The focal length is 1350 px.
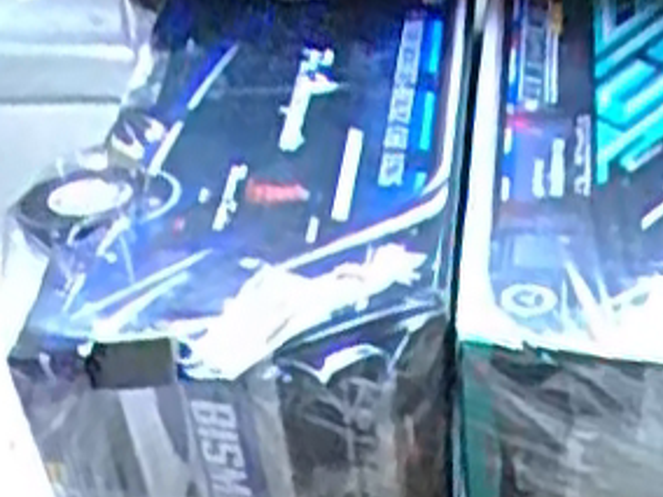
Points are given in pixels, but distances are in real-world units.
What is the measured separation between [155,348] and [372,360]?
0.254 ft

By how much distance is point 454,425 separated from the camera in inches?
20.48

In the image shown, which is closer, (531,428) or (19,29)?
(531,428)

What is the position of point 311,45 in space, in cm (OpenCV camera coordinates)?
(-0.9, -9.4, 62.6)

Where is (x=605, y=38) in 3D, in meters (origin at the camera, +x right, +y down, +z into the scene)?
(0.126, -0.097, 0.618)

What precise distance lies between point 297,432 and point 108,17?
1.256 ft

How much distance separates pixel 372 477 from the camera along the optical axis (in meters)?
0.523

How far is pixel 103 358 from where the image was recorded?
1.576ft

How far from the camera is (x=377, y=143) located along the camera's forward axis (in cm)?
55.8

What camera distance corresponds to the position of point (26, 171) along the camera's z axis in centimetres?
82.4

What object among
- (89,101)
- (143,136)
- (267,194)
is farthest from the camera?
(89,101)

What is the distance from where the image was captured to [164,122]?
1.931 feet

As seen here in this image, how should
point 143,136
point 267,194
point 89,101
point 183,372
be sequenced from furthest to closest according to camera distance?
1. point 89,101
2. point 143,136
3. point 267,194
4. point 183,372

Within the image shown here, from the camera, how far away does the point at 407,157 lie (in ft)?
1.829

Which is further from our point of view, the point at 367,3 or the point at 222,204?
the point at 367,3

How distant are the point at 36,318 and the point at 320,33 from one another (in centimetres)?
21.4

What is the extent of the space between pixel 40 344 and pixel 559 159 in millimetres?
219

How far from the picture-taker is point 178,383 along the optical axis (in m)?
0.474

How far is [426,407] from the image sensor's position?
1.667 ft

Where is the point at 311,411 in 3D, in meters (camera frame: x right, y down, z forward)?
(-0.007, 0.060, 0.492)

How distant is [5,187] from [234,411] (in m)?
0.395

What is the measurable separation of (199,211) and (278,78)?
3.52 inches

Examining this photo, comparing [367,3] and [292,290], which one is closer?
[292,290]
